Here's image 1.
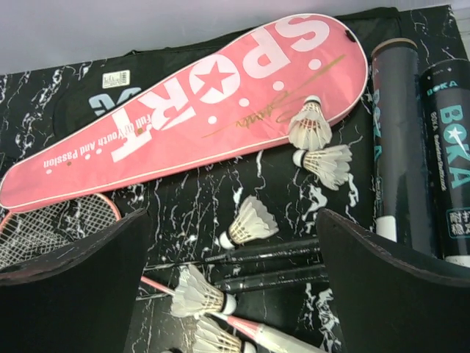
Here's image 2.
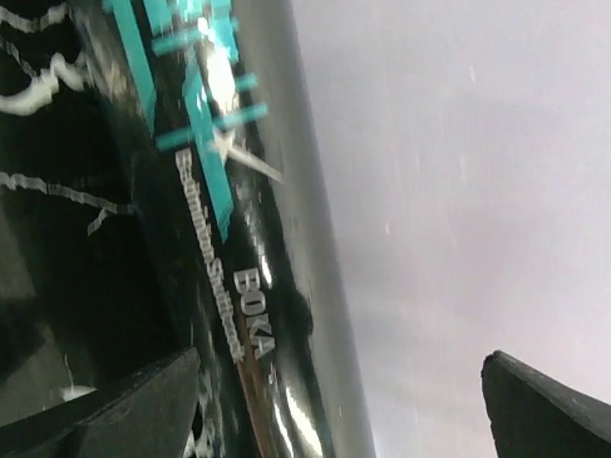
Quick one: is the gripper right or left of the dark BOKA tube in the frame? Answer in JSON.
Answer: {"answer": "right"}
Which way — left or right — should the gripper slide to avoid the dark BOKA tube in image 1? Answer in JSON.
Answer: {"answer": "left"}
